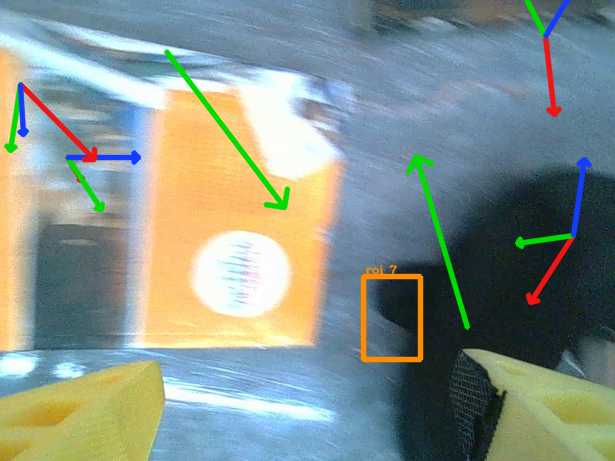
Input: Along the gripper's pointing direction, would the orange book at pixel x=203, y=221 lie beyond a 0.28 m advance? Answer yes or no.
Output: No.
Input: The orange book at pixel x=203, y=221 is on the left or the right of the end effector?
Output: Left.
